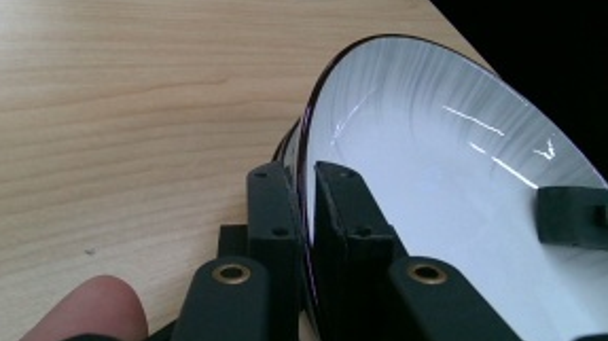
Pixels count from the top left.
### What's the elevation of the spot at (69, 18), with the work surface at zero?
0.0 cm.

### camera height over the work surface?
14.1 cm.

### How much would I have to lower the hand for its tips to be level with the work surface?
6.7 cm.

